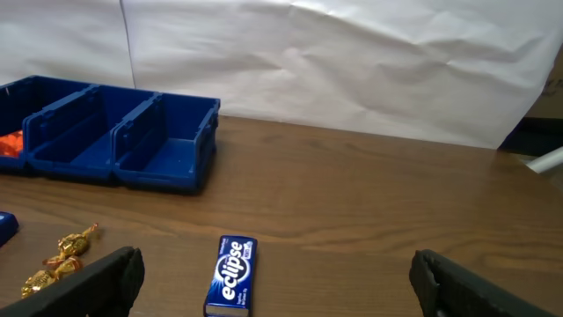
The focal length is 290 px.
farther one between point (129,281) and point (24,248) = point (24,248)
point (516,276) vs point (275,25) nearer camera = point (516,276)
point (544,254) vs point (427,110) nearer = point (544,254)
